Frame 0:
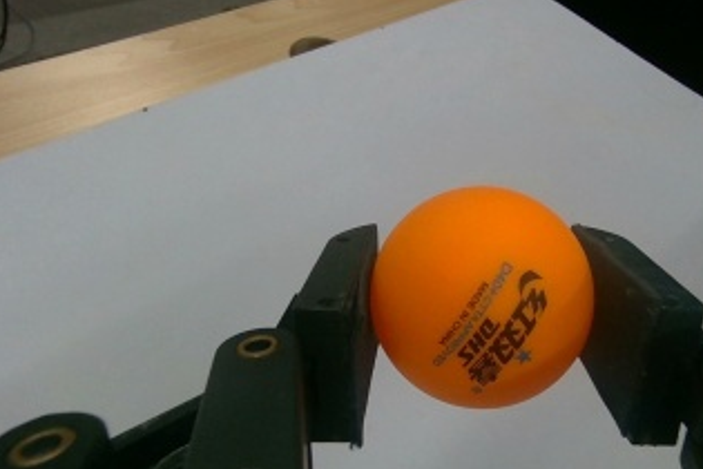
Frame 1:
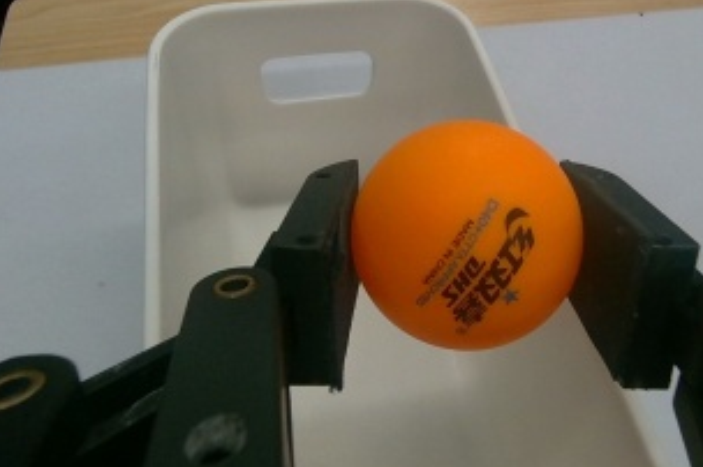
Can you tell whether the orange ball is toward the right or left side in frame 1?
right
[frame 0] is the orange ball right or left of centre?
right
